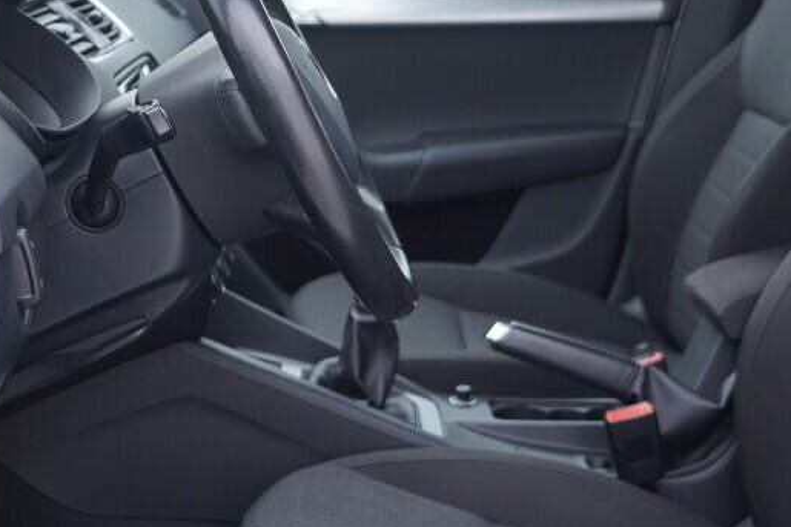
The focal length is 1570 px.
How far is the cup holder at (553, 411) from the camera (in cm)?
160.5
